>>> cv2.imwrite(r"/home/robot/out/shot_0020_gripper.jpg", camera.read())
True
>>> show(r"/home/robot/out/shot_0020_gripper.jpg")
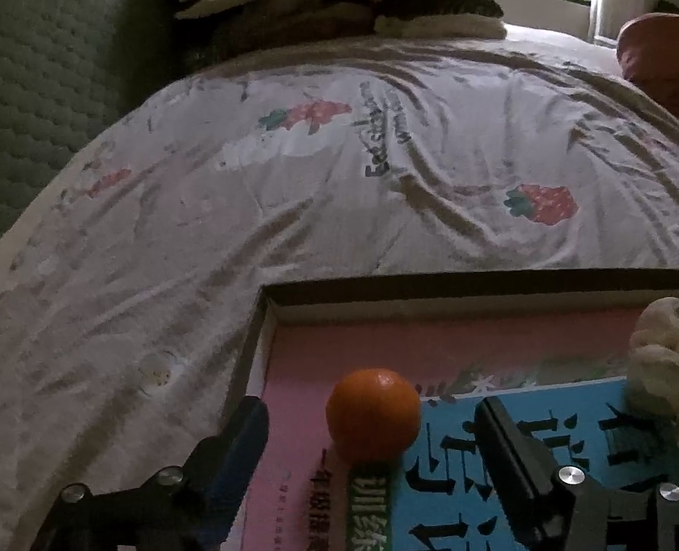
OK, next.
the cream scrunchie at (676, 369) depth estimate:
0.10 m
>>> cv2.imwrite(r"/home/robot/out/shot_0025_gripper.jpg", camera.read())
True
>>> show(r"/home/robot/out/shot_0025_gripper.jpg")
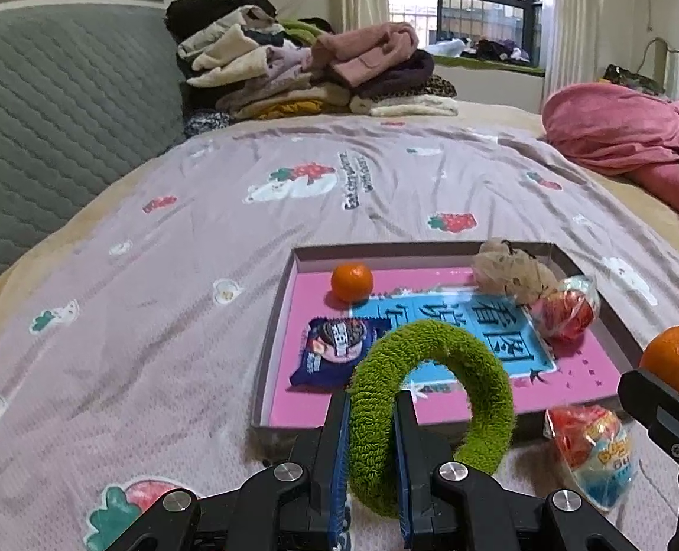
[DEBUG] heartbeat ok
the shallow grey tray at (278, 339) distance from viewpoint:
0.29 m
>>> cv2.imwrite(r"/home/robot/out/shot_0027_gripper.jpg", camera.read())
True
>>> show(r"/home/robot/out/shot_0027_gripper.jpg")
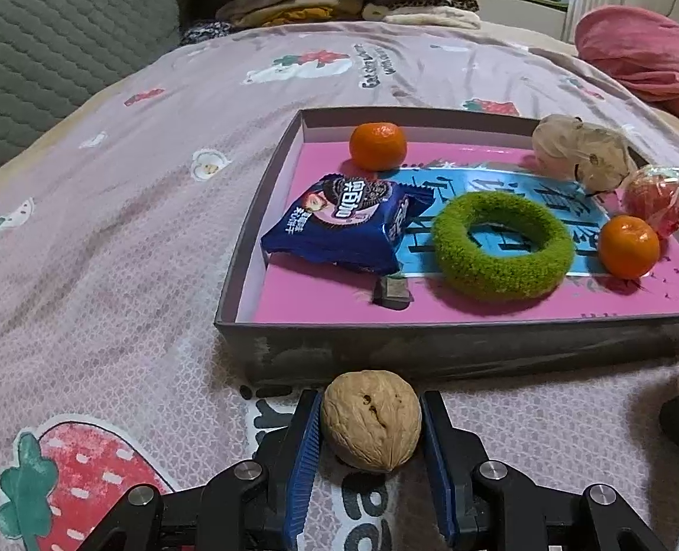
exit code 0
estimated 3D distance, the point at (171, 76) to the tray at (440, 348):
0.63 m
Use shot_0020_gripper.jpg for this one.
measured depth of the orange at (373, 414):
0.13 m
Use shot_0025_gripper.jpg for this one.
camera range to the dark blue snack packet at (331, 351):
0.26 m
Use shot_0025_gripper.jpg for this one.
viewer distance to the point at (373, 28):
1.04 m
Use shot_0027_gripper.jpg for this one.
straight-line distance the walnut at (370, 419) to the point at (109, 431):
0.11 m
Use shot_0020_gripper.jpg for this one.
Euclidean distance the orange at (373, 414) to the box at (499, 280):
0.10 m
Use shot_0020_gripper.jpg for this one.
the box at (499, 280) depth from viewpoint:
0.18 m
